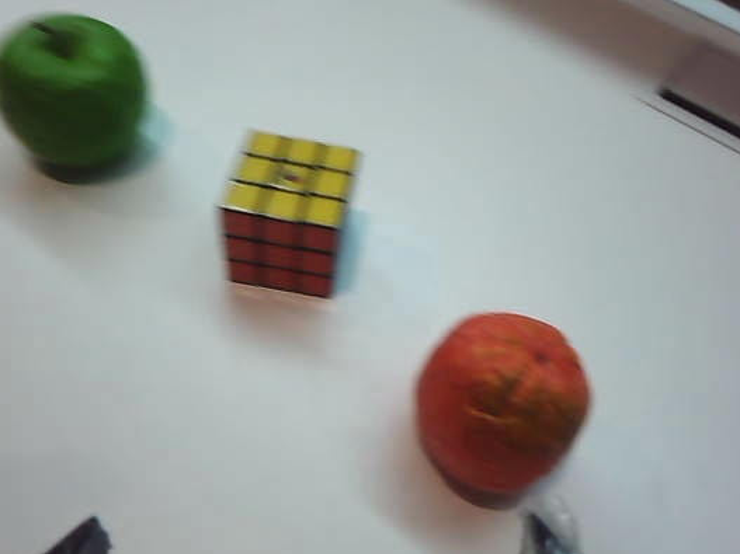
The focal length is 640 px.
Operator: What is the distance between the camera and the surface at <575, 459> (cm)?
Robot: ~30.6 cm
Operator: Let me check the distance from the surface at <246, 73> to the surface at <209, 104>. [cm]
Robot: ~4.8 cm
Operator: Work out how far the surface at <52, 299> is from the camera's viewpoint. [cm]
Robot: ~34.4 cm
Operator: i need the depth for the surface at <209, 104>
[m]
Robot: ~0.469 m
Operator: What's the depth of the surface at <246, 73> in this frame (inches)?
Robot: ~19.6 in
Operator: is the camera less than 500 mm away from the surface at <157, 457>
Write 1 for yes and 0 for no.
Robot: 1
